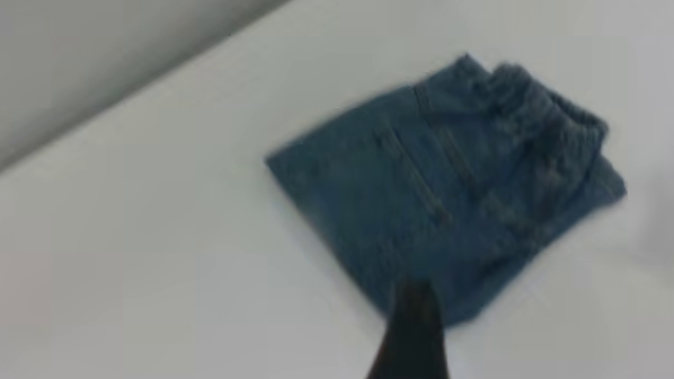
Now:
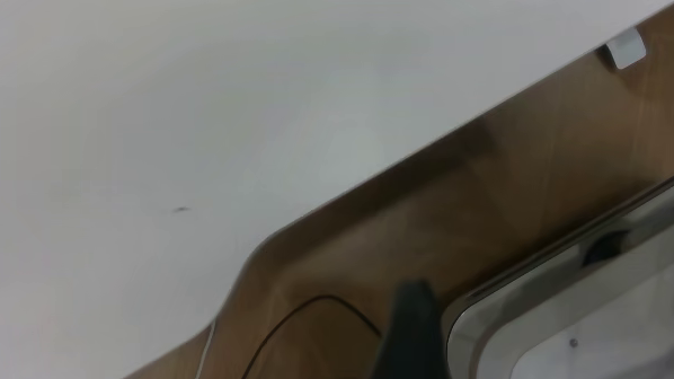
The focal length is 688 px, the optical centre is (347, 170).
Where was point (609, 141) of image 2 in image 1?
out of view
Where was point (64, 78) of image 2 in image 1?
out of view
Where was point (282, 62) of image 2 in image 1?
out of view
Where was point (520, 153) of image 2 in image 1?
out of view
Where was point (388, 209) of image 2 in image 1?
out of view
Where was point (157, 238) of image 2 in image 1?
out of view
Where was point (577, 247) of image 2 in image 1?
out of view
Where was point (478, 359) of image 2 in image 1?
out of view
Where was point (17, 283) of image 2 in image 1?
out of view
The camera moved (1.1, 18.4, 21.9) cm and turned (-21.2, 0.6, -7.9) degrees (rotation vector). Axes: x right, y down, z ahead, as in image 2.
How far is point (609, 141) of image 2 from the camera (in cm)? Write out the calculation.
In image 1: out of view, so can't triangulate
Estimated depth ~ 114.0 cm
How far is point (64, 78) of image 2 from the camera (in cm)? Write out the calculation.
In image 1: out of view, so can't triangulate
Estimated depth ~ 34.7 cm
